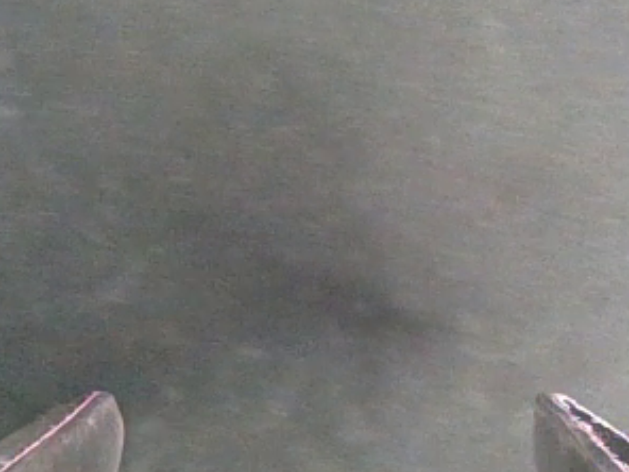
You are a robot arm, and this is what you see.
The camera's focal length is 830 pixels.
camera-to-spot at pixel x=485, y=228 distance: 16.8 cm
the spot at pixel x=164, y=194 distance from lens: 14.9 cm
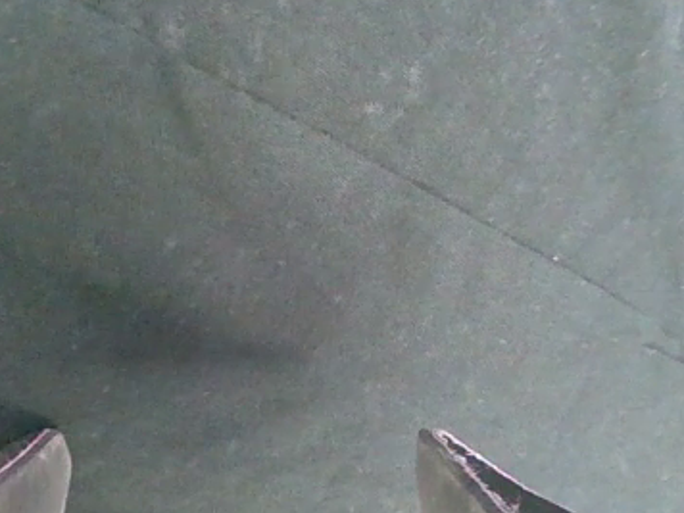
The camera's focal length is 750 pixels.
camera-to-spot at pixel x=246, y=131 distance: 14.1 cm
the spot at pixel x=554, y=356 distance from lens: 21.4 cm
